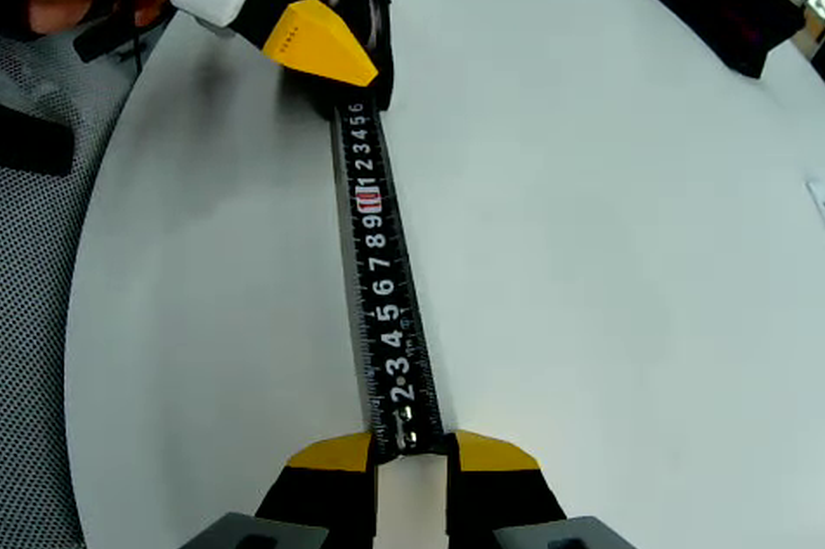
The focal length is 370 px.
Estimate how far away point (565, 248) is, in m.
0.15
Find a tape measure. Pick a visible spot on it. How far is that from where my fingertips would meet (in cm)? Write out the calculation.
Where the fingertips would meet: pixel (424, 417), depth ≈ 12.5 cm
Tape measure: pixel (392, 350), depth ≈ 11.5 cm
Ahead = object depth - fingertip depth = 11.5 - 12.5 = -1.0 cm
Right of the fingertips ≈ -1.1 cm
Down from the fingertips ≈ -2.9 cm
Distance = sqrt(ahead^2 + right^2 + down^2) = sqrt((-1.0)^2 + (-1.1)^2 + (-2.9)^2) = 3.3 cm
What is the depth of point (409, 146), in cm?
18.3
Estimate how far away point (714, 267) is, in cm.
14.5
